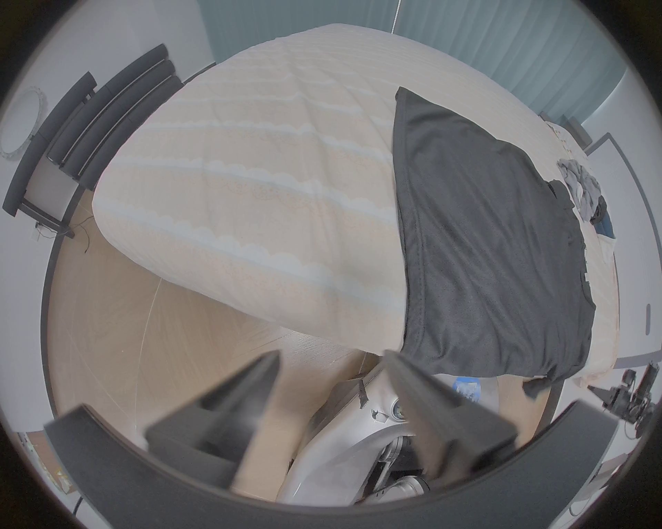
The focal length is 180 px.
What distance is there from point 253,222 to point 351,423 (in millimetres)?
372

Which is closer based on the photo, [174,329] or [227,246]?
[227,246]

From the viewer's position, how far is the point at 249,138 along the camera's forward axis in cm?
17.2

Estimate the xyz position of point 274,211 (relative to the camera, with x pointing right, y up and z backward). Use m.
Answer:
(-0.050, 0.047, -0.153)

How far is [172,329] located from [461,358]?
0.787 m

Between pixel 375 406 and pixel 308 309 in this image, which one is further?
pixel 375 406

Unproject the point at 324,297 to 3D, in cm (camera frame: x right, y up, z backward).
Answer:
(-0.4, -2.7, -14.5)

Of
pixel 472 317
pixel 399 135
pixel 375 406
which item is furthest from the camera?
pixel 375 406

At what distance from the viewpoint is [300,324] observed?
0.484ft

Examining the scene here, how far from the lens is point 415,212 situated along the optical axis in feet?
0.509

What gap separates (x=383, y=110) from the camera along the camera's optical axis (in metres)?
0.202

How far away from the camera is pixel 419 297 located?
0.464ft

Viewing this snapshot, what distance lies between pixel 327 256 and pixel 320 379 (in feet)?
1.683

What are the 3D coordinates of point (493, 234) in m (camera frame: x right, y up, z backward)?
(0.187, 0.033, -0.158)

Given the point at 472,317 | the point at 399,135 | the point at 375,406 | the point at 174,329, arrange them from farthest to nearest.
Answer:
1. the point at 174,329
2. the point at 375,406
3. the point at 399,135
4. the point at 472,317

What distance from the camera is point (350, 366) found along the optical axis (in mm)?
534

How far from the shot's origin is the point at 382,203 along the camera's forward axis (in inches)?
6.41

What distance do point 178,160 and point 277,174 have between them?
143 mm

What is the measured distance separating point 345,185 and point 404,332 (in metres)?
0.146

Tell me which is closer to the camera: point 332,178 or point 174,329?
point 332,178

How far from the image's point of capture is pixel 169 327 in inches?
19.17

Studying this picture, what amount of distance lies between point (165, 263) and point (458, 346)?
316 mm

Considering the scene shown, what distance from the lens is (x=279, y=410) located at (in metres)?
0.490
